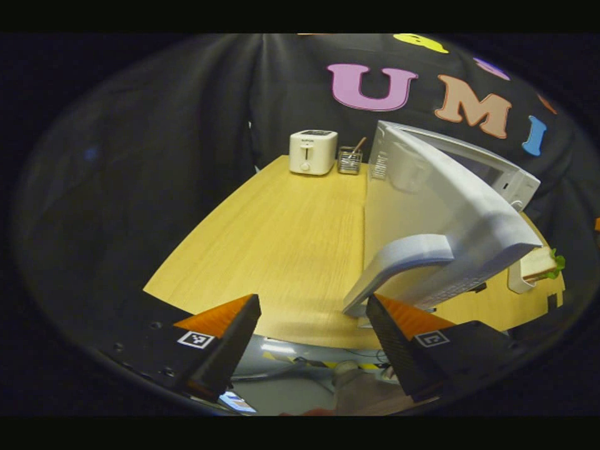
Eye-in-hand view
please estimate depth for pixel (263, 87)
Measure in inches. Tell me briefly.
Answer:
It's about 23.5 in away.
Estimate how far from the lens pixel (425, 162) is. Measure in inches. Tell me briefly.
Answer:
About 5.2 in from the camera.
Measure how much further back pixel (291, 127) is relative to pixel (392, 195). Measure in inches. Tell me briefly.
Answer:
Pixel (291, 127) sits 19.6 in further back.
